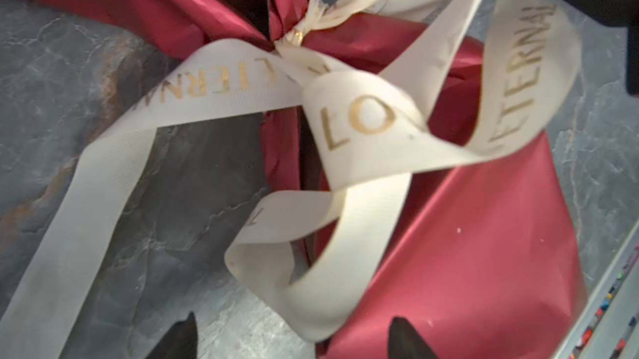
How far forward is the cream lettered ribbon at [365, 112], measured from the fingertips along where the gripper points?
9 mm
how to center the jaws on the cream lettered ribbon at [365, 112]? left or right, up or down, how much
19 mm to the right and 62 mm up
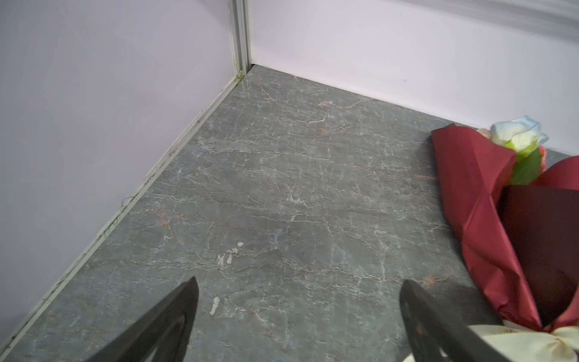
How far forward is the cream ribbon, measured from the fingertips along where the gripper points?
34 mm
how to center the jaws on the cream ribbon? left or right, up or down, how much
202 mm to the right and 114 mm down
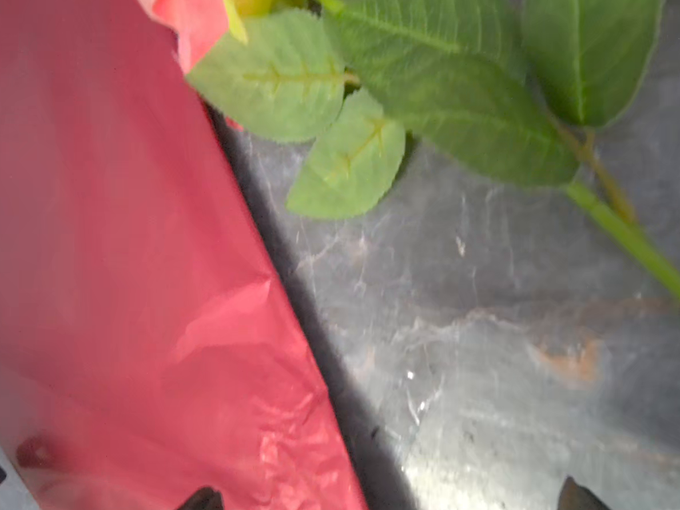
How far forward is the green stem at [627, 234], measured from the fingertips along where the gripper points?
41 mm
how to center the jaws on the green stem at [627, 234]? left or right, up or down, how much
68 mm to the right and 52 mm up
